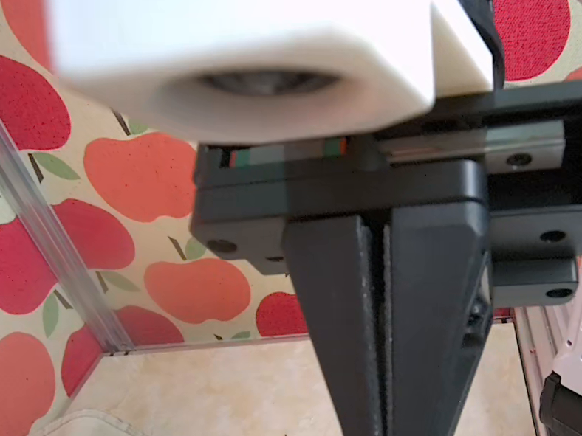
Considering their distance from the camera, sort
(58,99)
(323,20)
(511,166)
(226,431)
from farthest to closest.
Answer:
(58,99)
(226,431)
(511,166)
(323,20)

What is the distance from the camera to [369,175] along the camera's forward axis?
0.117 meters

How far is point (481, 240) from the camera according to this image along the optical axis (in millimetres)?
102

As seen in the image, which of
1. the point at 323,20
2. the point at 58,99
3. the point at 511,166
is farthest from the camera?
the point at 58,99

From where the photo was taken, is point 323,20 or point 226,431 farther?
point 226,431

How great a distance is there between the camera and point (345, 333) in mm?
109

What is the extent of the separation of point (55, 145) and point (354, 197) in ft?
2.621

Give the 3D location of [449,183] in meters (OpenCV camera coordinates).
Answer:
(0.036, -0.007, 0.109)

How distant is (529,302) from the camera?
138 millimetres

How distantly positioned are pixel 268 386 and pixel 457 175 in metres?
0.684

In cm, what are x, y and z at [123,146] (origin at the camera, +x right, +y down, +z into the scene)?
(-23.0, -9.0, 80.2)

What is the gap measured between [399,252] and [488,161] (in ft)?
0.104

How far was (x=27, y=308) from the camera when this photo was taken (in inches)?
33.86

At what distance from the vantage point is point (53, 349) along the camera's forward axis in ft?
2.911

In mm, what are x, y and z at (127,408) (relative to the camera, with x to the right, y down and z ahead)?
(-243, 277, 798)

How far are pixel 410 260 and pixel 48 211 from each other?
870 millimetres

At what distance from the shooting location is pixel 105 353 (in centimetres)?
97.1

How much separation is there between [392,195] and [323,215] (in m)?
0.017

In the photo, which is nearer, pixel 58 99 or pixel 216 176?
pixel 216 176

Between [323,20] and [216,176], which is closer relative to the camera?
[323,20]

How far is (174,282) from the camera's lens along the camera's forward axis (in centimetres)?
90.6

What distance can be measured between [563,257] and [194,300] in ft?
2.729

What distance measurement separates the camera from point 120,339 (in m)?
0.981
